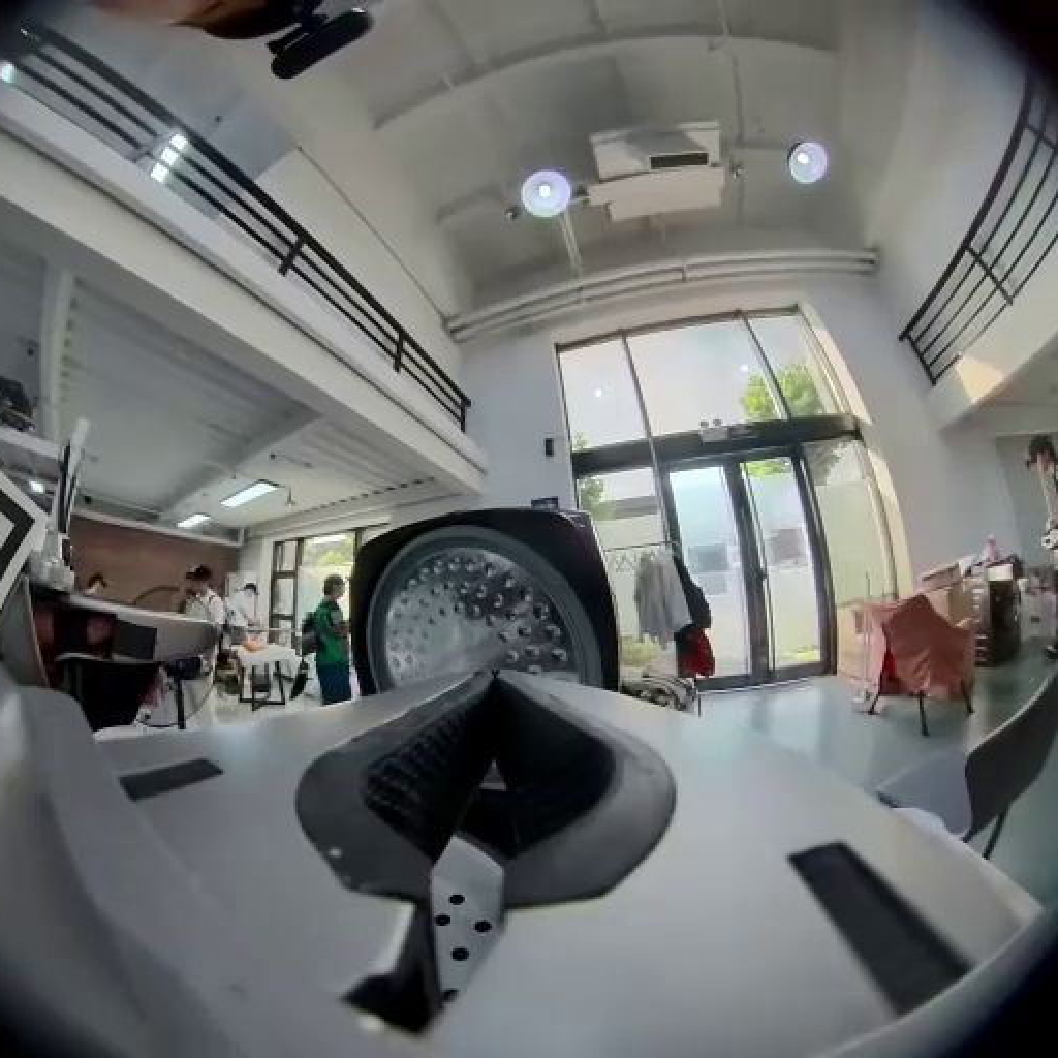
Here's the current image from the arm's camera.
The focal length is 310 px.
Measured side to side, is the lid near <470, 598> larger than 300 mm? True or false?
False
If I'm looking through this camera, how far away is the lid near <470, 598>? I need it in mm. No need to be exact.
258 mm
